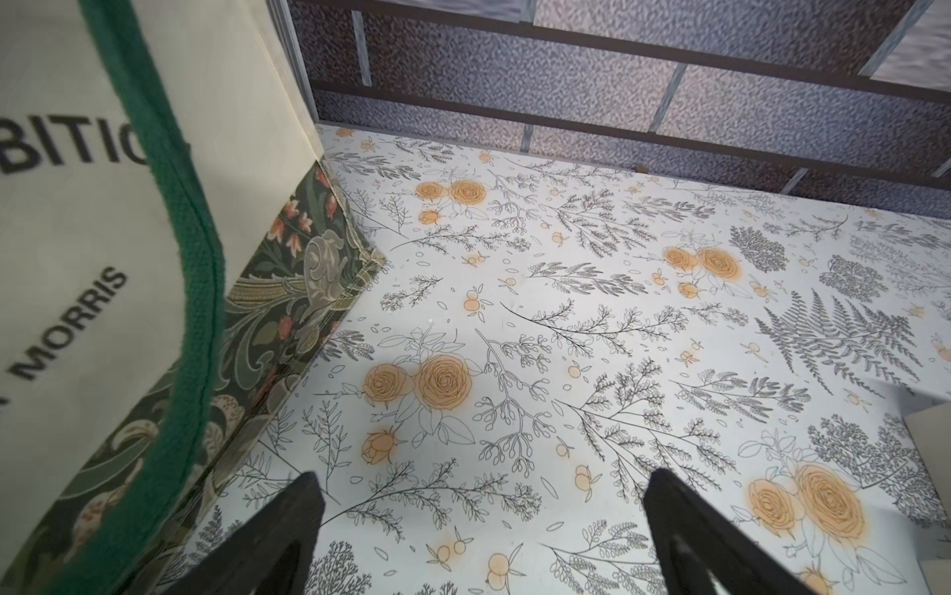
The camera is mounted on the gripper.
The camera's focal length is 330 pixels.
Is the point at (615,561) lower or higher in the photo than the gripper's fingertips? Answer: lower
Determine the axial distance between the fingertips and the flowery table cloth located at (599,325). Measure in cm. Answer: about 18.5cm
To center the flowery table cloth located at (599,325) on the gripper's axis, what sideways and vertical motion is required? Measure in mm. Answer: right 107mm, down 65mm
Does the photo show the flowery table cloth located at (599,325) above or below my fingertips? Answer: above
